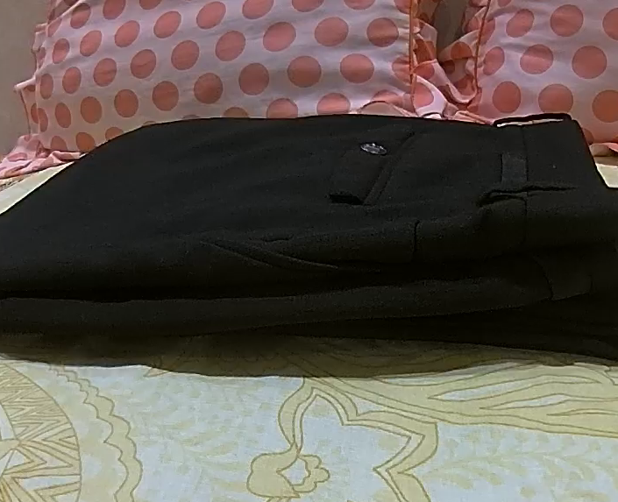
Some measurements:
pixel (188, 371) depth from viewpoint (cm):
17.4
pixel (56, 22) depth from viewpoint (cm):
52.2
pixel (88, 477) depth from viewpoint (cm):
13.4
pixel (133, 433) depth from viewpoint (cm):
14.9
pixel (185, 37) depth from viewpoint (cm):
48.0
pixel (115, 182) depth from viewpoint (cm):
31.0
